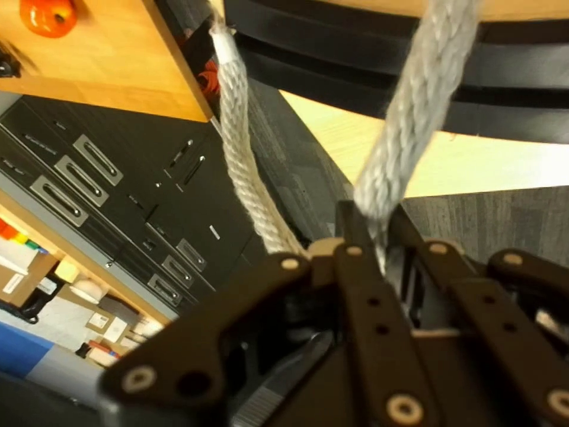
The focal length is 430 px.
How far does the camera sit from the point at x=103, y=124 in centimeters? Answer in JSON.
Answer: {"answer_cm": 110.4}
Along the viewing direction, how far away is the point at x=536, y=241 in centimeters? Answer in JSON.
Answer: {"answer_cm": 167.5}
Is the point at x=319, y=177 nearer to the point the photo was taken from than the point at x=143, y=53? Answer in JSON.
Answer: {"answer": false}
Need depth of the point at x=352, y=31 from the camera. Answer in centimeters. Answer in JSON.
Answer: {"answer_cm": 24.6}
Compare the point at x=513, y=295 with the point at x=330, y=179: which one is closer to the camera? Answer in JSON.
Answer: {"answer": "point at x=513, y=295"}
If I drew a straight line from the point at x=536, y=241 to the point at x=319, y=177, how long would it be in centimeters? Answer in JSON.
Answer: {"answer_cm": 91.4}
